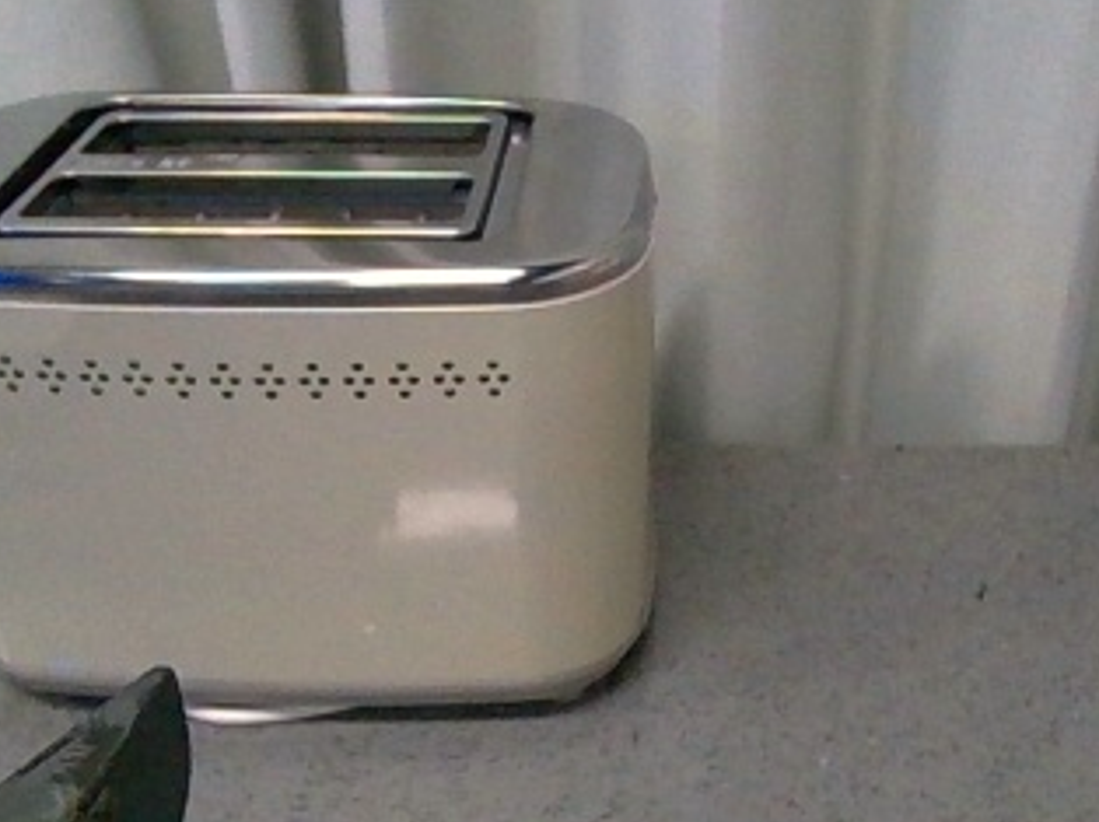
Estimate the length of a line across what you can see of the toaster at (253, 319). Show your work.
Actual size ≈ 22.0 cm
Opposite edges: (253, 96), (253, 708)
Apparent size = 708 − 96 = 612 px
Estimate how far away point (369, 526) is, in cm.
44.1
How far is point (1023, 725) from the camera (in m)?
0.489
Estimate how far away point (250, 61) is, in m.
0.577
